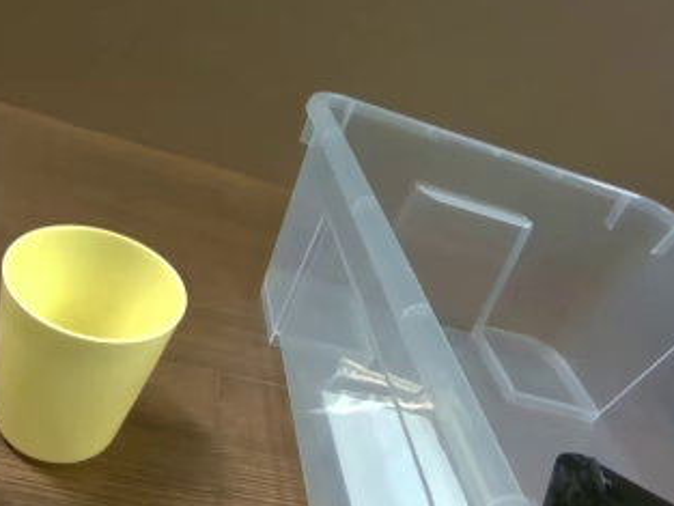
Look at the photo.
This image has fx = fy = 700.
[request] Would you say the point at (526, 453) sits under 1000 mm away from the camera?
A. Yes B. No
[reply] A. Yes
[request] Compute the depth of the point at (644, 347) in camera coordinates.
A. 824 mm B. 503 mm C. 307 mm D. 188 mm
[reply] B. 503 mm
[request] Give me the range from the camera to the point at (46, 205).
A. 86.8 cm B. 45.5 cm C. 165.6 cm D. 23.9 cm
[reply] B. 45.5 cm
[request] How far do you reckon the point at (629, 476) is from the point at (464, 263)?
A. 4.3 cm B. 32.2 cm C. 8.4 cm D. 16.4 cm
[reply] D. 16.4 cm
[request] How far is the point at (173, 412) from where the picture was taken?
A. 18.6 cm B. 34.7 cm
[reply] B. 34.7 cm
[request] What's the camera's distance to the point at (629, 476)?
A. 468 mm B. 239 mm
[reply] A. 468 mm
